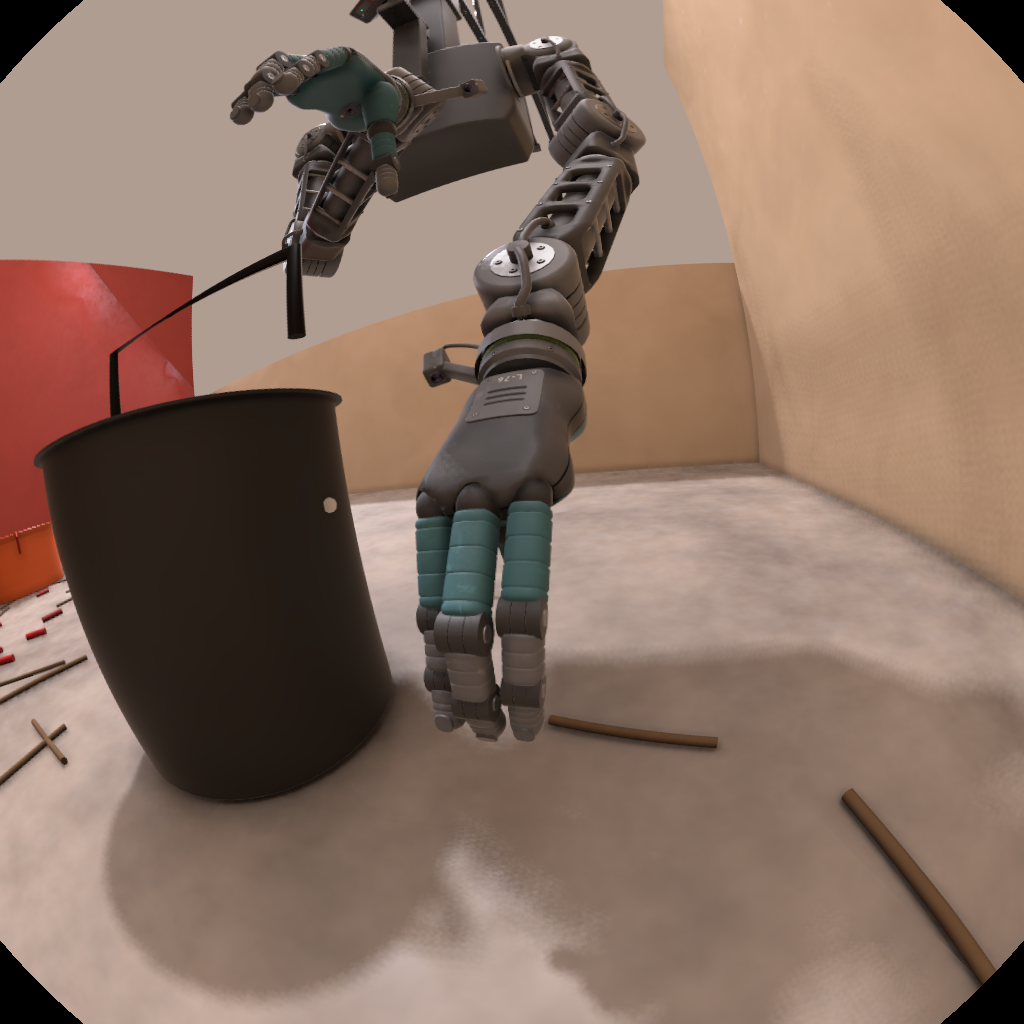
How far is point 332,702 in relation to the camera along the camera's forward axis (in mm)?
275

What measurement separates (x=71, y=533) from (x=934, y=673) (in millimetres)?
733

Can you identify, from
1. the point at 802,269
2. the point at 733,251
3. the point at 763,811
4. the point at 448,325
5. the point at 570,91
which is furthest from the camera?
the point at 448,325

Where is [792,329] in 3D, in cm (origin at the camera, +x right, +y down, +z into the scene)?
(90.8, -59.0, 98.7)

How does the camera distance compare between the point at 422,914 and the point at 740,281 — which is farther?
the point at 740,281

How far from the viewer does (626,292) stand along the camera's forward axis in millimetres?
1599

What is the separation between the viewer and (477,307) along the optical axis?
71.14 inches

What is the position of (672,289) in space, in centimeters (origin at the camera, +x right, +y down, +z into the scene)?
(72.9, -101.0, 153.5)

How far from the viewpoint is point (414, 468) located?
2.11m

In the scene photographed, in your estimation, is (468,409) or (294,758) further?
(294,758)

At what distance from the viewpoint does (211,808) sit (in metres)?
0.20

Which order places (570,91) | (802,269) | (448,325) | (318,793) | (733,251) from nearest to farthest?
(318,793) < (570,91) < (802,269) < (733,251) < (448,325)

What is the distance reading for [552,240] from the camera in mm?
228

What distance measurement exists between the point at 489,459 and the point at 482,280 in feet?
0.48

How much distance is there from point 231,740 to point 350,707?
0.11 metres

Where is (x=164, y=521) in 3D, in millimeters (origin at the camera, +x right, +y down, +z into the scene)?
(-214, 6, 183)

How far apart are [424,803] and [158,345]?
3.62m

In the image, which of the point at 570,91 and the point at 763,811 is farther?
the point at 570,91

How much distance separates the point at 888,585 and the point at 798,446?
35.31 inches

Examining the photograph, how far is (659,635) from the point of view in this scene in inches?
16.94

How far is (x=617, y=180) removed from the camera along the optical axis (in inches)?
11.62

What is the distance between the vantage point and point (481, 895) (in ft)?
0.52

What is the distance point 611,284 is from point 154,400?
3242mm
